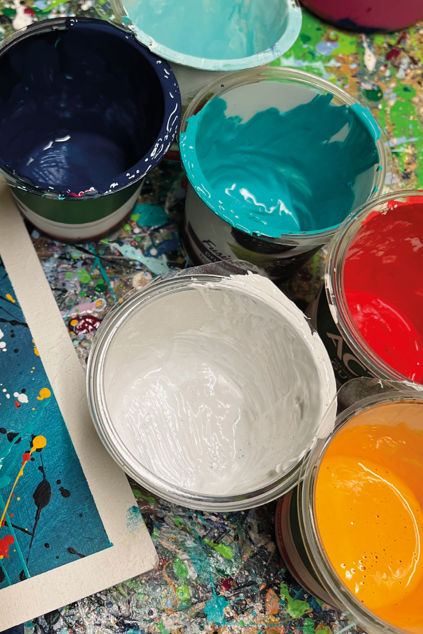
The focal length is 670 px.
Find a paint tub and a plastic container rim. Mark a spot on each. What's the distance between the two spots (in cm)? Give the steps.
Paint tub: pixel (209, 387), depth ≈ 33.5 cm
Plastic container rim: pixel (304, 82), depth ≈ 33.7 cm
Difference in the image plane ≈ 16.0 cm
Depth difference = 33.7 − 33.5 = 0.2 cm
Distance = √(difference in the image plane² + depth difference²) = √(16.0² + 0.2²) = 16.0 cm
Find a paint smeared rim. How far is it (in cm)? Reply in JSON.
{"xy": [134, 461], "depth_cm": 27.1}
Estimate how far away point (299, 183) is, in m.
0.376
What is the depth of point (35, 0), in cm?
38.3
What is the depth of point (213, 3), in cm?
37.1
